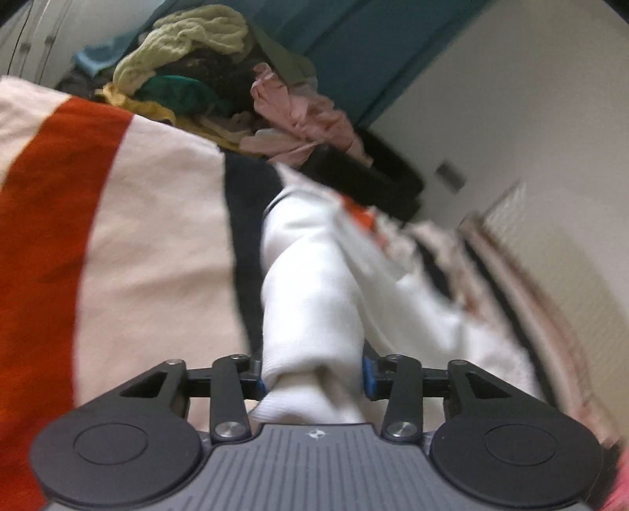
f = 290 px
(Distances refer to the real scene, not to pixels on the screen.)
What distance separates the point at <470, 54> from the point at <464, 284>?
about 1642 millimetres

What's the camera's distance to the point at <115, 369>?
about 113 millimetres

farther from camera: the point at <464, 284> than the point at <470, 54>?
nope

Which is closer to where the photo was taken from, the point at <223, 236> or the point at <450, 174>?
the point at <223, 236>

distance from camera to the point at <433, 147>?
about 1414 millimetres

What's the distance from my viewpoint to the point at <208, 317>?
about 177 millimetres

If you stretched a string from the point at <223, 236> straight to the point at <208, 317>, how long would it be?
about 77 millimetres

How far apart are the point at <115, 369> and the point at <450, 174> in real space, point to point?
about 1558 millimetres

